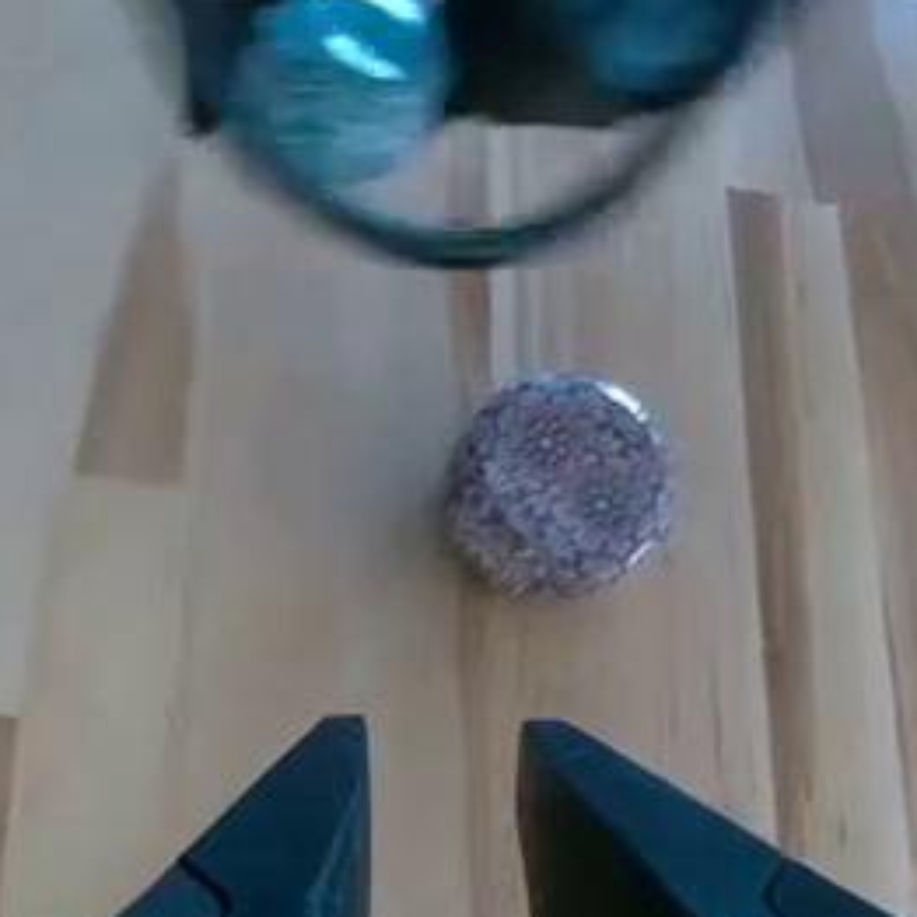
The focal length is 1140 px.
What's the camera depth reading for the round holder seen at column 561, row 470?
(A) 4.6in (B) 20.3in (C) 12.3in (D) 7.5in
(C)
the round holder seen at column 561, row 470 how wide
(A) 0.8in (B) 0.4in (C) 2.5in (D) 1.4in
(C)
